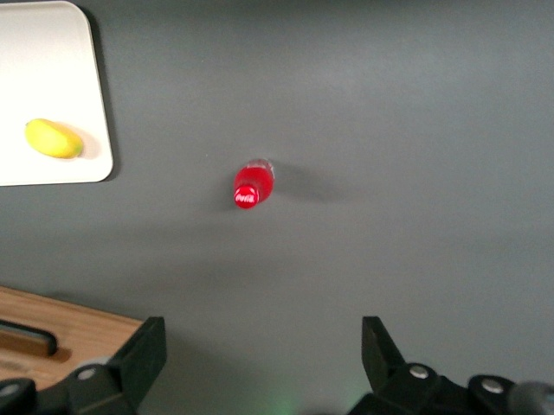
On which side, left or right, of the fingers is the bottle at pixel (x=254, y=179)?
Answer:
Going by the photo, left.
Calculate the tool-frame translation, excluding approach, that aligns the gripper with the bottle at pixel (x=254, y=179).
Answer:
Go 2.3 cm left and 5.5 cm up.
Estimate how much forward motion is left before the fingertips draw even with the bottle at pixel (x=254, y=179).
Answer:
About 26.1 cm along the axis.
